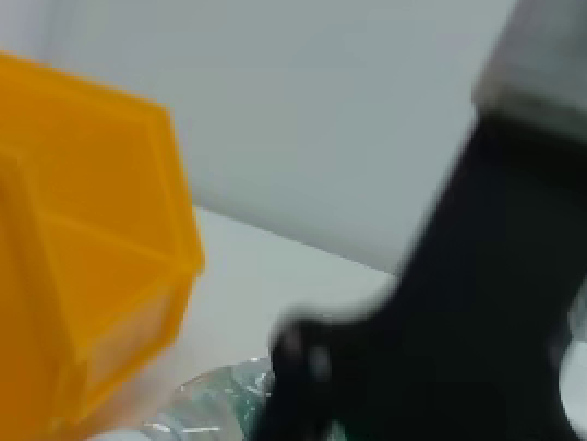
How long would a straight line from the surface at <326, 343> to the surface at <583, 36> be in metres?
around 0.095 m
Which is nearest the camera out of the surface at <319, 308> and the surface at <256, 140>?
the surface at <319, 308>
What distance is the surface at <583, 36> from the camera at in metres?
around 0.309 m
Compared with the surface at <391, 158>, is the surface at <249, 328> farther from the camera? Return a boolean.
false
